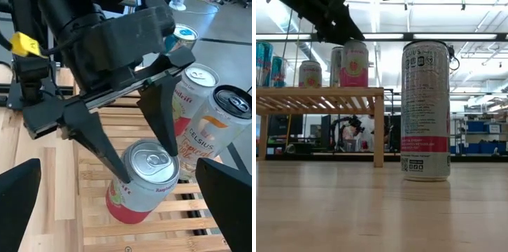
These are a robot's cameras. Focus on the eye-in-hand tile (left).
<question>In the wrist view, how should the gripper be shifted to sit in line with the pink can @ column 147, row 189? [inches] Answer in JSON. Positive means right and up.</question>
<answer>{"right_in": 1.5, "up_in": -3.2}</answer>
<question>Moving forward 1 inch along where it's aimed, does the hand stay short of the pink can @ column 147, row 189? Answer in JSON.</question>
<answer>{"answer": true}</answer>
